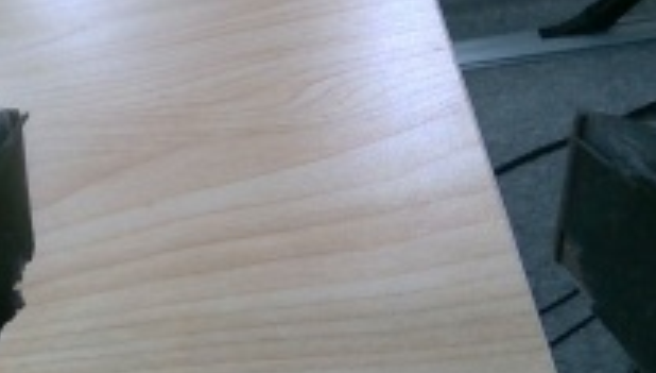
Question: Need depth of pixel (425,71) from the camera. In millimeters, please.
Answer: Looks like 228 mm.

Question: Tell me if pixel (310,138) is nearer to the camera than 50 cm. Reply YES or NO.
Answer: YES

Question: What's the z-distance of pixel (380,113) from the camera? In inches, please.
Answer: That's 8.4 in.

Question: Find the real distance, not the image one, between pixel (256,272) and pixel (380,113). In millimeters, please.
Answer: roughly 68 mm

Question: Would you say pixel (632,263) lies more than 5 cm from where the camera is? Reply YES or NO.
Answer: YES

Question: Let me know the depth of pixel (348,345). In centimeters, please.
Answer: 15.5 cm, roughly.

